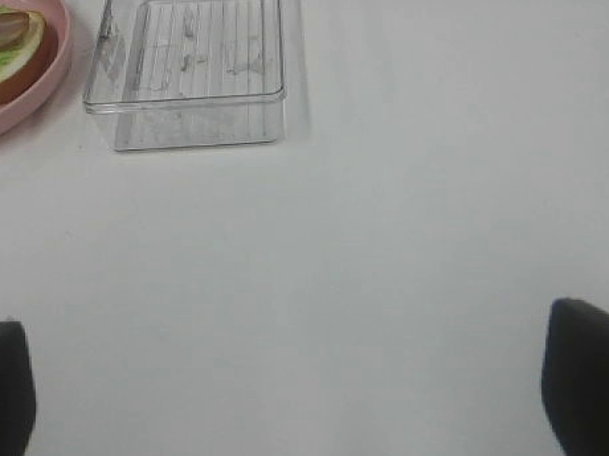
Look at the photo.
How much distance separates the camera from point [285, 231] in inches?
16.2 inches
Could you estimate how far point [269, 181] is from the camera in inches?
17.1 inches
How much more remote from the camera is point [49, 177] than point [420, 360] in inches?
3.3 inches
